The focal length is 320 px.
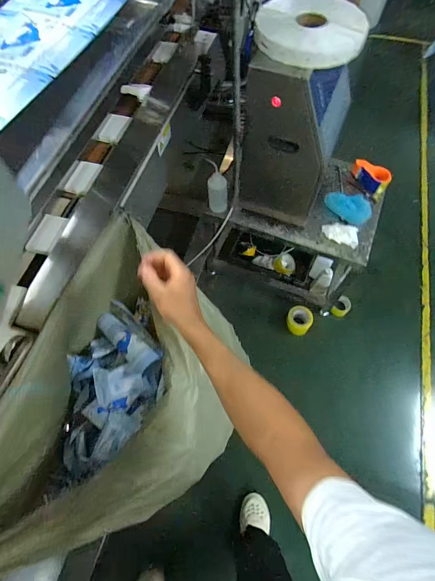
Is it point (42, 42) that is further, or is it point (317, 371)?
point (317, 371)

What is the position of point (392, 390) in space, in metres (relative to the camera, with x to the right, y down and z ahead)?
(0.779, 0.444, 1.427)

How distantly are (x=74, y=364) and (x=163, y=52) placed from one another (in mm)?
1059

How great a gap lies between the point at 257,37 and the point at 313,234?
2.231ft

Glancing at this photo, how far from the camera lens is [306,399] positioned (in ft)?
5.58

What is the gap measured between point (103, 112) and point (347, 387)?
1545 mm

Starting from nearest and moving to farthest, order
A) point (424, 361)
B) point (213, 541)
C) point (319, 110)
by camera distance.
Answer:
point (319, 110) → point (213, 541) → point (424, 361)

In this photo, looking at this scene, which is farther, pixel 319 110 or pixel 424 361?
pixel 424 361

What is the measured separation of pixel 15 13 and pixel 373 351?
5.391 ft

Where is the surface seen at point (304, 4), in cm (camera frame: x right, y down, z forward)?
(22.6, -74.2, 83.3)

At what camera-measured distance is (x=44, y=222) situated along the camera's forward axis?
2.631ft

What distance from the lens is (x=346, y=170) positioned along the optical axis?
1376mm

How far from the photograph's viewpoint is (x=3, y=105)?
0.48 metres

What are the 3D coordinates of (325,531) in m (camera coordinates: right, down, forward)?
(0.105, 0.234, 0.311)

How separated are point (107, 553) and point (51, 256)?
1.06 m

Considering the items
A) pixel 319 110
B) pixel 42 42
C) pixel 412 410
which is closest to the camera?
pixel 42 42

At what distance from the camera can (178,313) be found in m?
0.52

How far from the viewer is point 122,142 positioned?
0.93 metres

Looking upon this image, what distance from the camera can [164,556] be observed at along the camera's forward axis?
3.729 feet

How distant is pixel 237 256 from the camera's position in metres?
1.70

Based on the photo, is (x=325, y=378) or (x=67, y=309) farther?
(x=325, y=378)

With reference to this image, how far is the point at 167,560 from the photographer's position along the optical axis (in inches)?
44.54

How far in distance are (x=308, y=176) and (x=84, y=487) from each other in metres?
1.07
